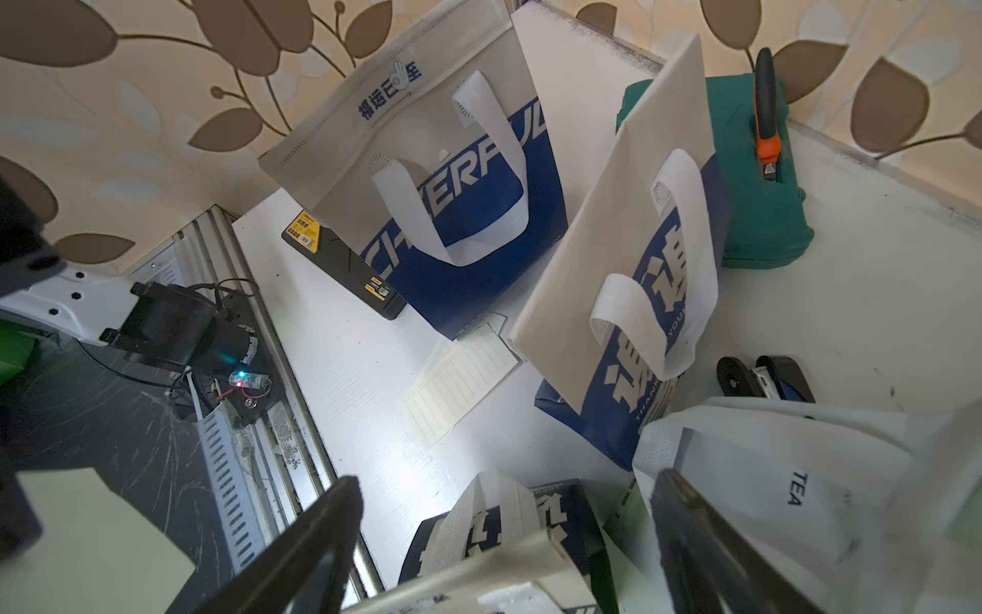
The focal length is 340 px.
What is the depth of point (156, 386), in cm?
48.8
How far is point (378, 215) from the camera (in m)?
0.267
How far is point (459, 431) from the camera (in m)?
0.386
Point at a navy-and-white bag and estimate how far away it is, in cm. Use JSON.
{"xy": [417, 162], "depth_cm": 26.7}
